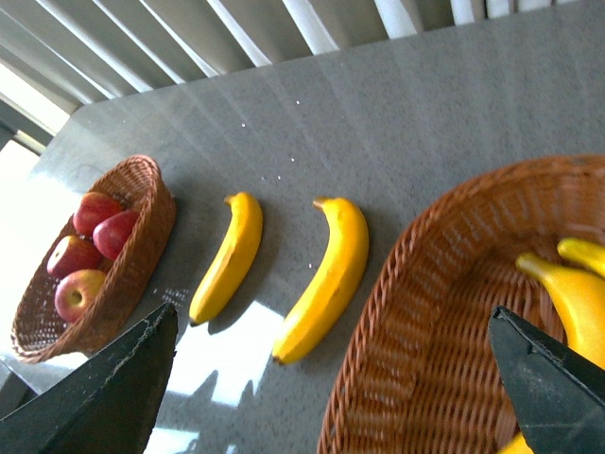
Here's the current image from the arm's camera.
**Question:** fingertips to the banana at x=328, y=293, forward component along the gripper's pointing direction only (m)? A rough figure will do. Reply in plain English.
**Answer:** Measured along the approach axis, the fingertips are short of the banana at x=328, y=293 by 0.20 m.

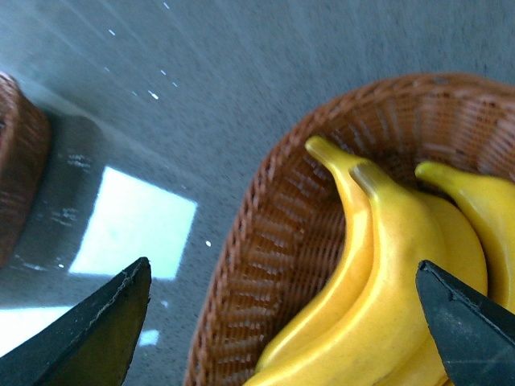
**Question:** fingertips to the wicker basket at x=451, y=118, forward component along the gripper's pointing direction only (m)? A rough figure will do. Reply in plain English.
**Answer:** Measured along the approach axis, the fingertips are short of the wicker basket at x=451, y=118 by 0.14 m.

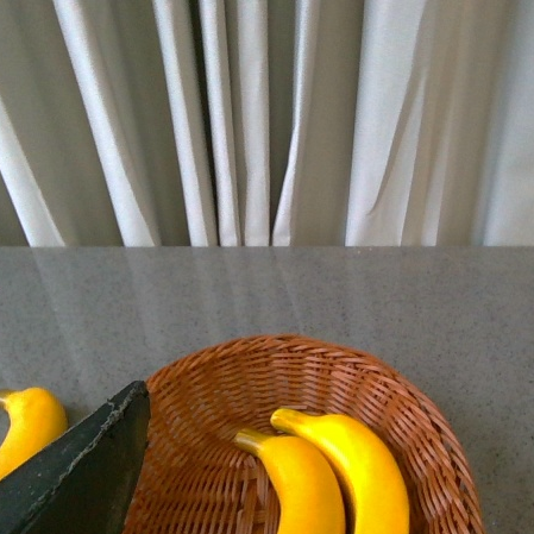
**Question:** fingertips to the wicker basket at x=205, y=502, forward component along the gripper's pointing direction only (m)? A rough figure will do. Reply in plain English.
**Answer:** Measured along the approach axis, the fingertips are short of the wicker basket at x=205, y=502 by 0.13 m.

